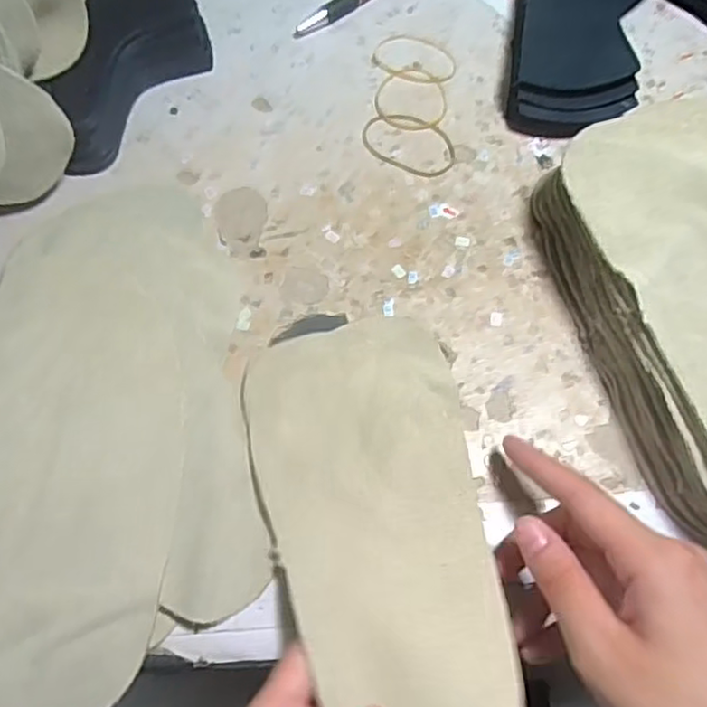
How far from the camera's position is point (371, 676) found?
0.863 feet

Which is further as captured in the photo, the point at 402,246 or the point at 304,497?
the point at 402,246

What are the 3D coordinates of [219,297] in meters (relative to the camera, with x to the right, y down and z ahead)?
(-0.068, -0.028, 0.344)

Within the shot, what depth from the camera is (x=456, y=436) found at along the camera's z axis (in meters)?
0.321

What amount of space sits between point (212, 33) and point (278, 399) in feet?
0.797

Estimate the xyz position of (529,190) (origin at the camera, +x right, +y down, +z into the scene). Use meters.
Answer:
(0.098, -0.091, 0.378)

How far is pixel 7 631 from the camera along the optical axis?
28.1cm

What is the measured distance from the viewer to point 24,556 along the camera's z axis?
287 mm

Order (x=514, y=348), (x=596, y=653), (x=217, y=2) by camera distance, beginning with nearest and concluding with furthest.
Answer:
(x=596, y=653) → (x=514, y=348) → (x=217, y=2)

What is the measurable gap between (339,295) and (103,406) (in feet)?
0.423

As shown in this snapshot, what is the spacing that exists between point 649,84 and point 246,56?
0.799 ft

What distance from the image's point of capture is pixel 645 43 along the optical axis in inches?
16.36

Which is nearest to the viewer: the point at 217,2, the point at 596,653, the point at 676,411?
the point at 596,653

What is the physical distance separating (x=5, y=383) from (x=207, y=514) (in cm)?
11.1

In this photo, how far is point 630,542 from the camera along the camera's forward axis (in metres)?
0.255

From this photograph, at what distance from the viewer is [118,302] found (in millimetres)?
329

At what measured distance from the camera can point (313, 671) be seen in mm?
266

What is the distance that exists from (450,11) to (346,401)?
10.43 inches

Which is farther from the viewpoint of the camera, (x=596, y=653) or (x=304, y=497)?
(x=304, y=497)

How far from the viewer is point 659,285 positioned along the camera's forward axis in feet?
1.006

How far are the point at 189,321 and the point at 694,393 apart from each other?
230 mm

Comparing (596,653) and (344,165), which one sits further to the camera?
(344,165)

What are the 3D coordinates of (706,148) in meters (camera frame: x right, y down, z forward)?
(0.172, -0.100, 0.329)
